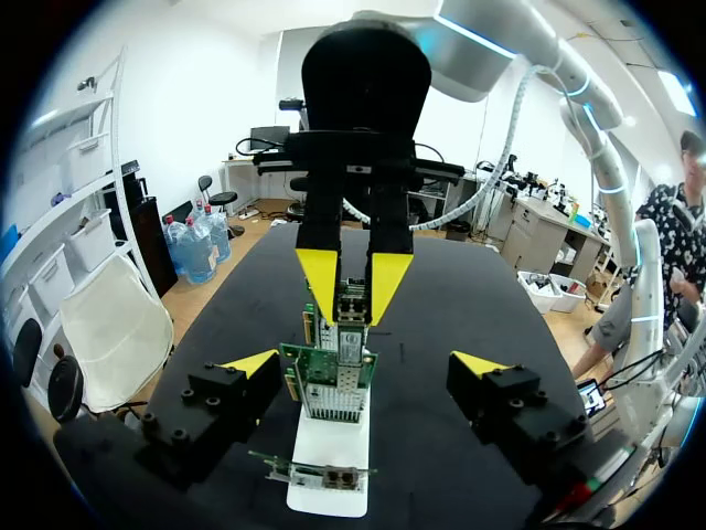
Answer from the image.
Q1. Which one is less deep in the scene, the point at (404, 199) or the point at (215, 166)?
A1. The point at (404, 199)

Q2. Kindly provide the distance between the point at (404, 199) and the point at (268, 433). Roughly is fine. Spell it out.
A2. Two hundred seventy-four millimetres

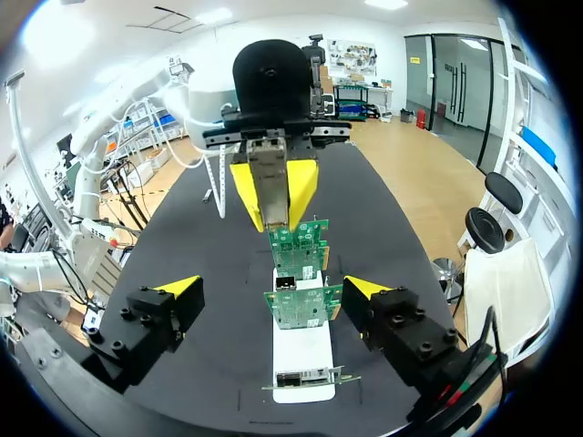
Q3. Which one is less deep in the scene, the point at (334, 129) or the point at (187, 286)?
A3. The point at (187, 286)

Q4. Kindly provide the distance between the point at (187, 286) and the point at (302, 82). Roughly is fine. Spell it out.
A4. One hundred seventy-one millimetres

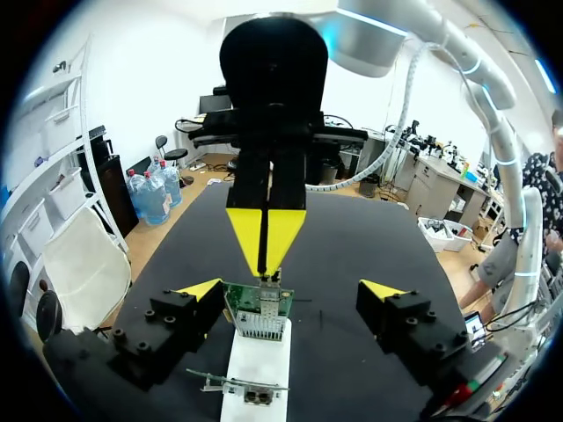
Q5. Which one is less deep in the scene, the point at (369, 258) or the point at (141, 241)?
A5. The point at (369, 258)

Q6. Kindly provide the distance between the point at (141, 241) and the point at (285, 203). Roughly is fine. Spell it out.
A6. One thousand seven hundred forty-eight millimetres

